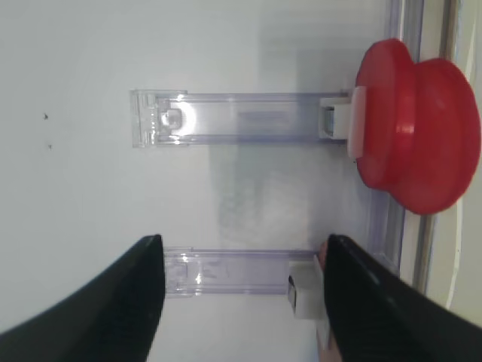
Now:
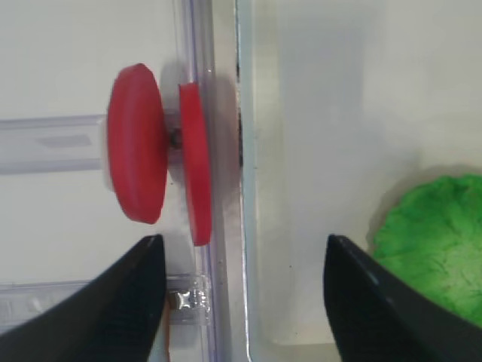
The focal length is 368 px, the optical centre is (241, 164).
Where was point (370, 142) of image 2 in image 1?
out of view
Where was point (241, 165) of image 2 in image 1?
hidden
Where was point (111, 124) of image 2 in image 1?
[399, 88]
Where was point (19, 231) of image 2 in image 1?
[207, 198]
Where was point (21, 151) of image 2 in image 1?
[222, 123]
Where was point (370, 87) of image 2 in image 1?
out of view
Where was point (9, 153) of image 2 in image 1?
[211, 125]
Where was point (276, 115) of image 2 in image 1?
hidden
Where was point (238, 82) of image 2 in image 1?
hidden
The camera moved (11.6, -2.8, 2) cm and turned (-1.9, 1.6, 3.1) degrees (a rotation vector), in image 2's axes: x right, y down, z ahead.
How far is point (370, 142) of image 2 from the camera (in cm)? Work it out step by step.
In image 1: out of view, so can't triangulate
Depth ~ 23.4 cm
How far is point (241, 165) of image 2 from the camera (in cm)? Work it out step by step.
In image 1: hidden, so can't triangulate
Depth ~ 23.8 cm
